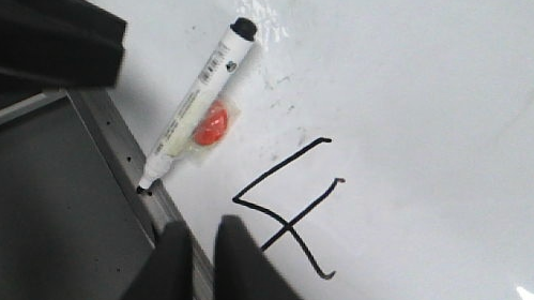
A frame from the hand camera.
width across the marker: 0.6 in
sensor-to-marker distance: 11.0 in
